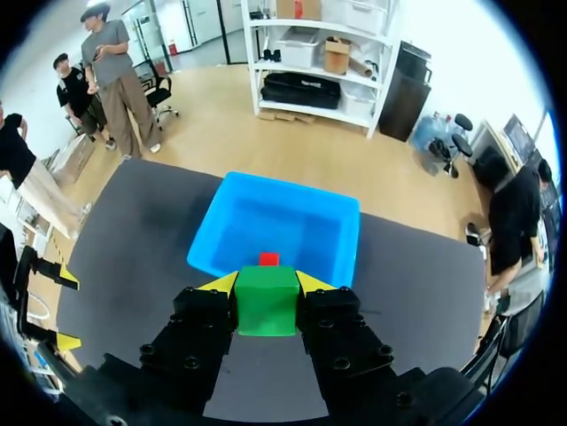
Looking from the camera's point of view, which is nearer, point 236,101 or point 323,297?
point 323,297

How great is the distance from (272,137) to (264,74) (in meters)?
0.734

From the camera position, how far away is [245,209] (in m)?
0.351

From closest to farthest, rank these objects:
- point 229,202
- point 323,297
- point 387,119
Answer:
point 323,297, point 229,202, point 387,119

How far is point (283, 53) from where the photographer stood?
104.3 cm

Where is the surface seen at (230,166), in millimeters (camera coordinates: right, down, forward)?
(-325, -309, 1389)

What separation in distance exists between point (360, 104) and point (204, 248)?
1581mm

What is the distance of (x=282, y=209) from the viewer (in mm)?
347

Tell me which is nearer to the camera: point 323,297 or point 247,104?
point 323,297

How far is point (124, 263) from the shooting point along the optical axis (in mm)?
302

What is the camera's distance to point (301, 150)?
4.679 feet

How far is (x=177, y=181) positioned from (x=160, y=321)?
31.5cm

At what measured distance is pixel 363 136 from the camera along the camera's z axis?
4.910 feet

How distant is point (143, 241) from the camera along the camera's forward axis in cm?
33.3

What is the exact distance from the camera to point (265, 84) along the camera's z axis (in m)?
1.443

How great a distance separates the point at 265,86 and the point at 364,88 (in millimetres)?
913

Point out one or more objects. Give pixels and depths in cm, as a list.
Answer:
- small green cube (266,304): 9.0 cm
- blue plastic box (208,232): 27.9 cm

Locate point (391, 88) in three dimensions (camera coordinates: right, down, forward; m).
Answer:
(1.045, -1.052, 1.170)
